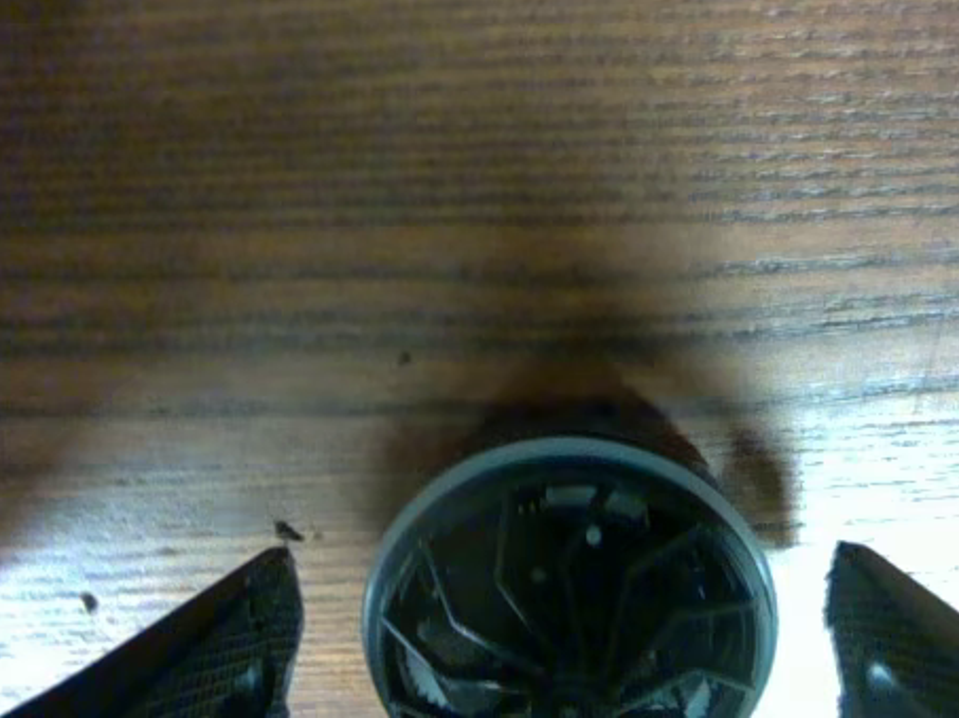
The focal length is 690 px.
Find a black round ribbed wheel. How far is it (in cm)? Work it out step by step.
Position in the image: (568, 598)
Edges: (371, 577), (767, 577)
Apparent span = 767 − 371 = 396 px
Physical span ≈ 5.1 cm
Distance = focal length × physical span / apparent span = 690 × 5.1 / 396 = 8.9 cm
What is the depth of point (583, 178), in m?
0.099
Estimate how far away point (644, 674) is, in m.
0.084
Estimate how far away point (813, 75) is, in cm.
9.6
